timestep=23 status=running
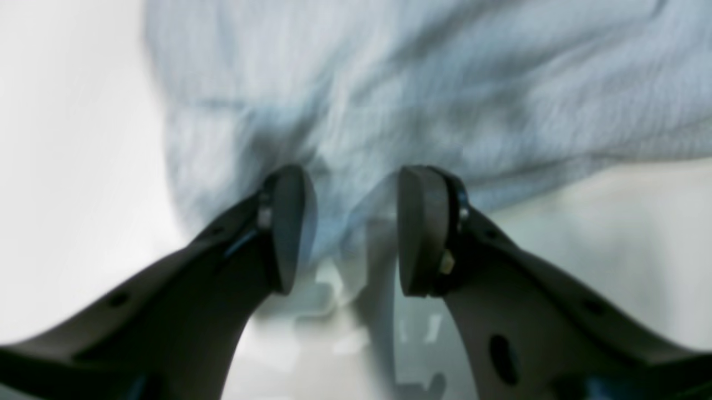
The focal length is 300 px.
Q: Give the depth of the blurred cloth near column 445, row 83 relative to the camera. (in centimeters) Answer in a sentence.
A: The depth is 13.0 cm.
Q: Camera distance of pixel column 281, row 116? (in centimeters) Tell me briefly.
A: Roughly 12.3 cm.
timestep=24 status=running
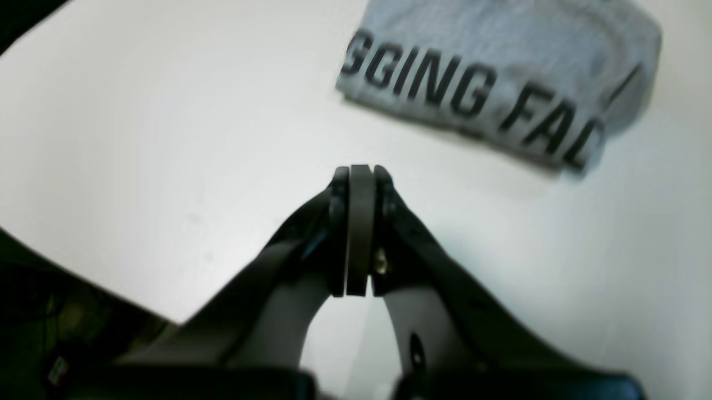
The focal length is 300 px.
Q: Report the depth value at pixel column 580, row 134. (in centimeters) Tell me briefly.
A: 21.5 cm, roughly.
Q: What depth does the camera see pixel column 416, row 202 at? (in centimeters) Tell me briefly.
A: Approximately 23.9 cm.
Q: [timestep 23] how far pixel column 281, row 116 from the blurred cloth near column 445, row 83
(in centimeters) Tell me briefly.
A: Roughly 7.1 cm.
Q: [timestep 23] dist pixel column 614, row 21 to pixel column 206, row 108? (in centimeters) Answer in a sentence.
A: The distance is about 17.2 cm.
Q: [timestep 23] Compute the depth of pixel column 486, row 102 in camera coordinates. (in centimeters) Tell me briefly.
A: Roughly 13.1 cm from the viewpoint.
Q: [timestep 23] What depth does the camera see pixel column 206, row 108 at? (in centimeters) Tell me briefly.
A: 11.9 cm or so.
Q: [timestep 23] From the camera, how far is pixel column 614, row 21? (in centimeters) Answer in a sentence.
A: The depth is 12.5 cm.
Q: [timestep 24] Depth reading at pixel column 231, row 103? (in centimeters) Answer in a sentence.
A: It's 26.8 cm away.
